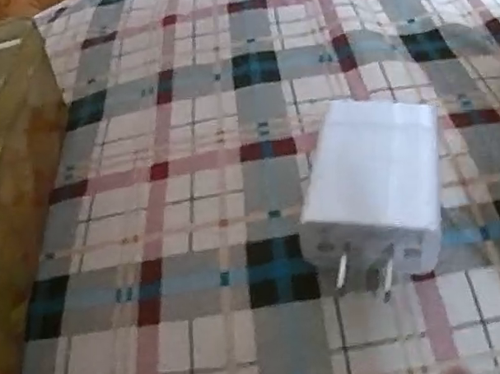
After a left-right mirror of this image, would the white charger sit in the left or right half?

left

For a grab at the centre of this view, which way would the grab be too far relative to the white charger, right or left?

left

